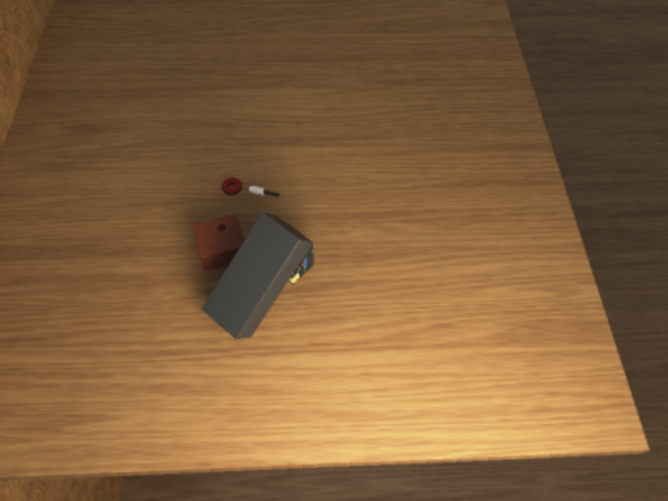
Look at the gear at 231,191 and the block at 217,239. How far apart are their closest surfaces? 0.07 metres
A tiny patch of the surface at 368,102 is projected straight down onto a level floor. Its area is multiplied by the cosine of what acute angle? 0°
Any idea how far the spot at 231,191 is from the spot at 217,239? 0.13 metres
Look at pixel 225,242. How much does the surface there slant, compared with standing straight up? 89°
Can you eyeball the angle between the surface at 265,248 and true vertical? 56°
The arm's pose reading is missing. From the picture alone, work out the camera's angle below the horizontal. 59°
